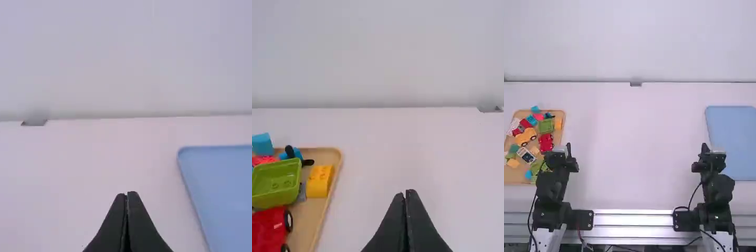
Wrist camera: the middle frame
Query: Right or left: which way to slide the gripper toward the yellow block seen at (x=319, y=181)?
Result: left
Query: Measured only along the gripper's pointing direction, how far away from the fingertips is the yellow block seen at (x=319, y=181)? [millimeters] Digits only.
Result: 177
